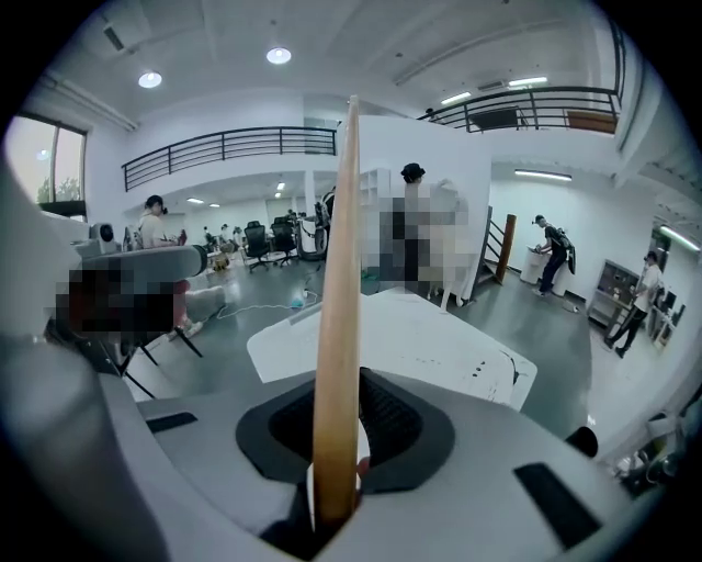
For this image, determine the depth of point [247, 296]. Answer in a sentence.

That's 2.45 m.

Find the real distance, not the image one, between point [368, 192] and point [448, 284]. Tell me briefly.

Approximately 2.20 m.

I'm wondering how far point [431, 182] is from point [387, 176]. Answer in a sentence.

My estimate is 0.91 m.

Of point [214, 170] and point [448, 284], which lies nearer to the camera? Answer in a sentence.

Point [448, 284] is closest.

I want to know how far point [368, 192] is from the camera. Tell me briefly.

Maybe 2.83 m.

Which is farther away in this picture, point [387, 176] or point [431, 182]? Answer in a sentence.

Point [387, 176] is the farther one.

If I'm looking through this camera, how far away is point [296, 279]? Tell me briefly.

3.02 m from the camera.

